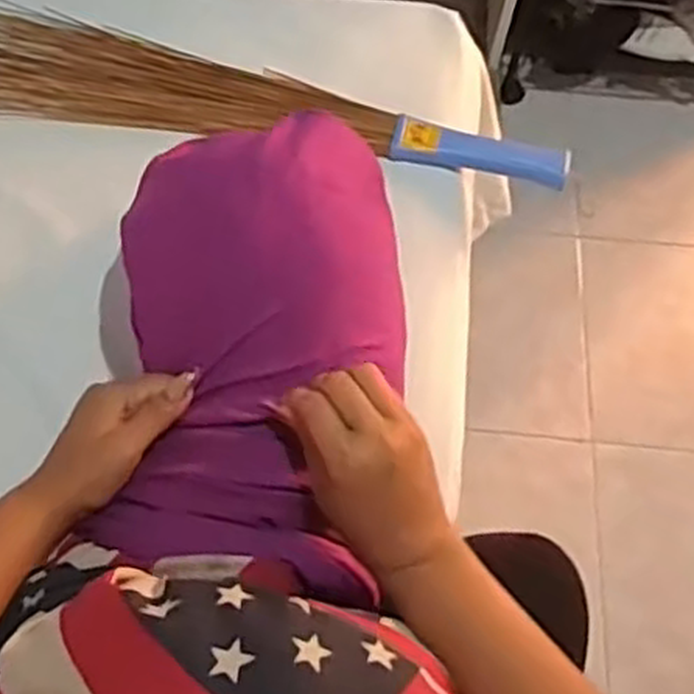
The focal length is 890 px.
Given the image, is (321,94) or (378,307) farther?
(321,94)

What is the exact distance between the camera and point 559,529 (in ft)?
4.727

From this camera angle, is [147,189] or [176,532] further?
[147,189]

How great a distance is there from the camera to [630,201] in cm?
168.9

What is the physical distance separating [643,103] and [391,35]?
107.7 centimetres

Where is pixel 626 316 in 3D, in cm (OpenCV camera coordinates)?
(48.6, -5.4, 161.7)

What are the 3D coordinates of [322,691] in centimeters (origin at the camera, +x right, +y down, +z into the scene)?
(-1.2, 15.6, 41.0)

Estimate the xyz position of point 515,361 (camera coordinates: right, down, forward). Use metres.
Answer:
(0.282, 0.024, 1.544)

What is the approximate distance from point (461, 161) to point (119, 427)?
0.476 metres

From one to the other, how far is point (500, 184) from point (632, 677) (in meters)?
0.722

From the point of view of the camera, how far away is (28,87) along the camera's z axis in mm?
866

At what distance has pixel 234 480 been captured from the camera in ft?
1.798

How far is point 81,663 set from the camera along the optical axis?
0.419 m

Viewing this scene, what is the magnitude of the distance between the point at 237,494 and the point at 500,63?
142.2 cm

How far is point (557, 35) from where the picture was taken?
1762 millimetres

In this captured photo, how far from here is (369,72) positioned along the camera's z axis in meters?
0.922

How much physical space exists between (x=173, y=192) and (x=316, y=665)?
367 millimetres

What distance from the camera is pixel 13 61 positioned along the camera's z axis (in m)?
0.879

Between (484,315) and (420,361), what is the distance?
0.777 m

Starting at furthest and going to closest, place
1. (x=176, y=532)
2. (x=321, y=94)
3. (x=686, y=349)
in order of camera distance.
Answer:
(x=686, y=349), (x=321, y=94), (x=176, y=532)

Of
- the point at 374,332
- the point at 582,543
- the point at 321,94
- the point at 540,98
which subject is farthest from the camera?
the point at 540,98

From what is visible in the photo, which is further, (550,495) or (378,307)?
(550,495)

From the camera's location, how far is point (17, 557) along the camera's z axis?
0.507 meters
